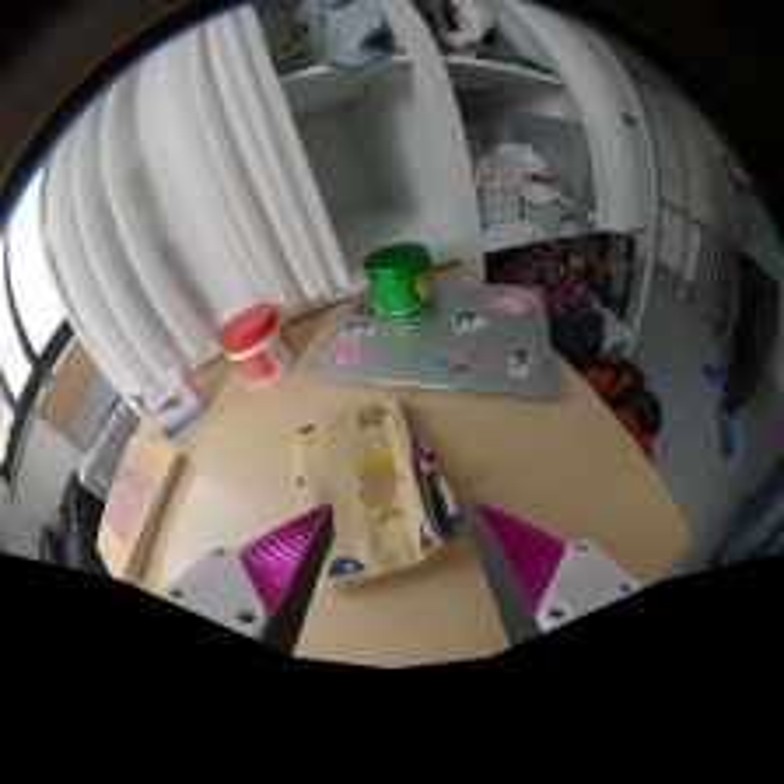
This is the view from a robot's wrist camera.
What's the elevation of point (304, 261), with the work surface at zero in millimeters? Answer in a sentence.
It's 115 mm up.
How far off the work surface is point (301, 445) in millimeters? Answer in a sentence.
It's 16 mm up.
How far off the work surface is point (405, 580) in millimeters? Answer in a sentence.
Its height is 0 mm.
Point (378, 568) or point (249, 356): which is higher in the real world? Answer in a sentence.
It's point (249, 356).
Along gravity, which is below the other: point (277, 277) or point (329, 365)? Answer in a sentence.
It's point (329, 365).
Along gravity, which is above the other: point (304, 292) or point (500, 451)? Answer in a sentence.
It's point (304, 292).
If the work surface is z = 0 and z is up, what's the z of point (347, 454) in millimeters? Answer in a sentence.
It's 16 mm up.
